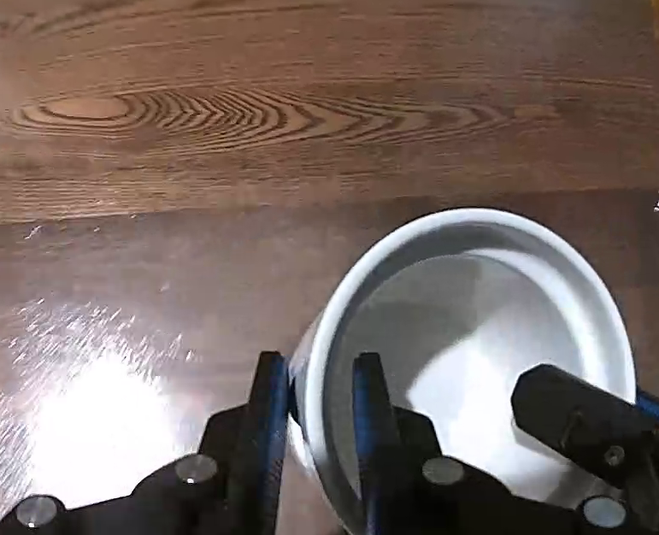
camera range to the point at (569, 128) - 28.8 centimetres
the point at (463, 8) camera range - 33.4 centimetres
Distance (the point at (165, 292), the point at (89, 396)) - 5.7 centimetres
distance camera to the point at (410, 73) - 29.5 centimetres
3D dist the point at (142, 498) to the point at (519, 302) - 10.4 centimetres
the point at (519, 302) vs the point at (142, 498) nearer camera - The point at (142, 498)
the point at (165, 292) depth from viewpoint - 22.0 centimetres
